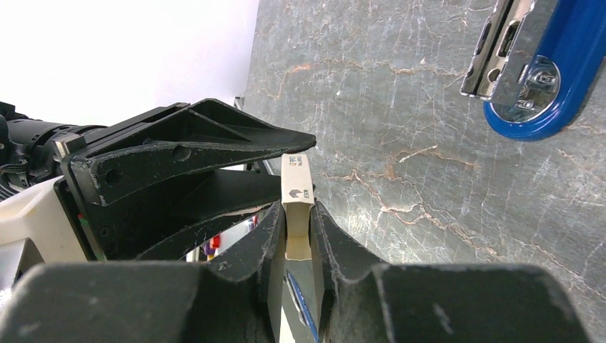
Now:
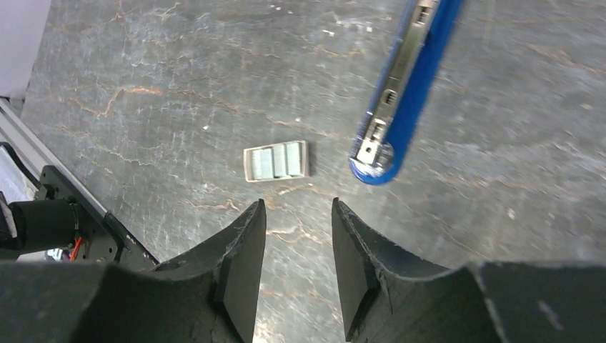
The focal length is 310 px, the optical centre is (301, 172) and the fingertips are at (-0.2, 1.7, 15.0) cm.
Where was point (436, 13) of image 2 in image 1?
out of view
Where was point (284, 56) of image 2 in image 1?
out of view
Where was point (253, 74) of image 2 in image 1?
[378, 19]
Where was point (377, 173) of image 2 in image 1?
[531, 119]
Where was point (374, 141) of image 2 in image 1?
[504, 58]
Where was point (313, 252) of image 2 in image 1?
[433, 240]
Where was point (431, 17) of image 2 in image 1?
out of view
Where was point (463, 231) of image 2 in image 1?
out of view
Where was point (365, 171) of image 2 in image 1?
[508, 119]
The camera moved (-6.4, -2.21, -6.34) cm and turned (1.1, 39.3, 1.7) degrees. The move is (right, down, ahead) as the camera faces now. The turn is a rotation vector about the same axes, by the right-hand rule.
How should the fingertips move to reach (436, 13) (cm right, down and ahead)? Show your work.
Match in image 1: out of view, so can't triangulate
Depth ≈ 20.6 cm
Right of the camera ≈ 9.1 cm
Down from the camera ≈ -10.7 cm
Offset = (right, down, depth) − fingertips = (9.1, -10.7, 20.6) − (-0.2, 1.7, 15.0) = (9.3, -12.4, 5.6) cm
Between the fingers? no
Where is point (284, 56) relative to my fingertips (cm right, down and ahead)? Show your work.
Match in image 1: out of view, so can't triangulate
Depth ≈ 27.1 cm
Right of the camera = (x − centre x) × depth ÷ focal length = (284 − 301) × 27.1 ÷ 310 = -1.5 cm
Down from the camera = (y − centre y) × depth ÷ focal length = (56 − 172) × 27.1 ÷ 310 = -10.1 cm
Offset = (right, down, depth) − fingertips = (-1.5, -10.1, 27.1) − (-0.2, 1.7, 15.0) = (-1.3, -11.8, 12.1) cm
Between the fingers? no
